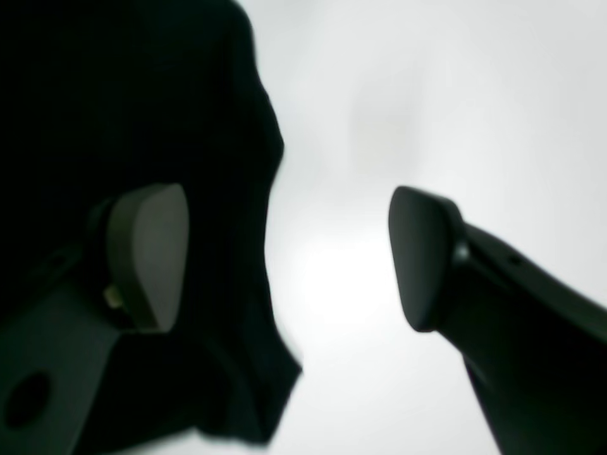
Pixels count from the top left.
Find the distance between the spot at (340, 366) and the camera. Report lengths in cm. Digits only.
22.1
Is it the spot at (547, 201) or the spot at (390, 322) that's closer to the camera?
spot at (390, 322)
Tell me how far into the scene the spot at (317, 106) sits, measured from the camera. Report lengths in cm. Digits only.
20.5
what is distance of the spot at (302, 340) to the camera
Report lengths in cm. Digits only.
21.2
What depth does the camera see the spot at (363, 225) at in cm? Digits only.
22.0
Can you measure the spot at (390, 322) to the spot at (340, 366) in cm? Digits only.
4.3
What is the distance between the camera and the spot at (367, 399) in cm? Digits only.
22.9
